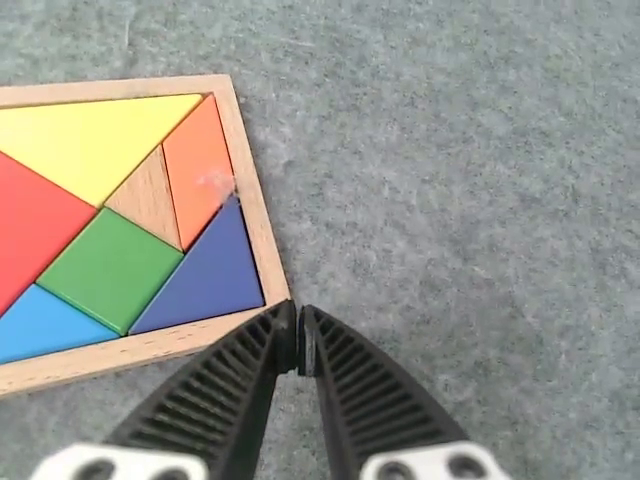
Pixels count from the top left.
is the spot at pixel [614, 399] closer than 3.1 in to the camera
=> No.
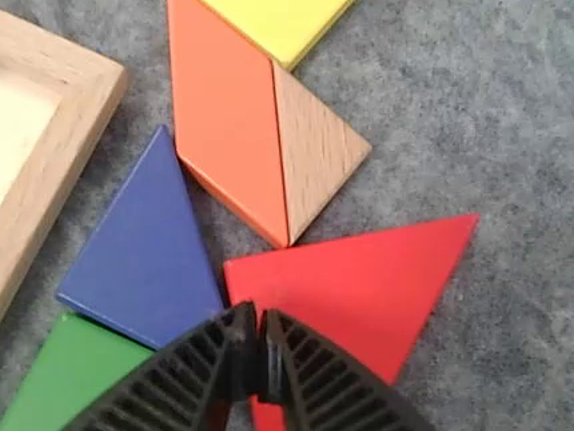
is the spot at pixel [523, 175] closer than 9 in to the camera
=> Yes.
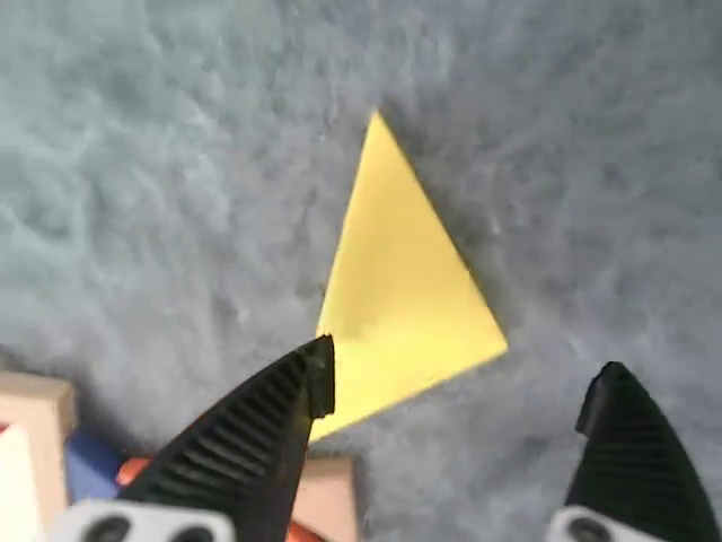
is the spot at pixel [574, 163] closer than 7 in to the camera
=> Yes.
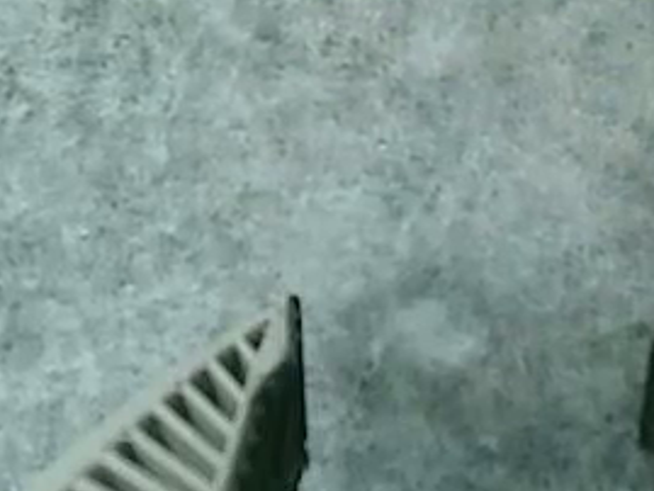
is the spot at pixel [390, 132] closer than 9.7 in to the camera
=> Yes.
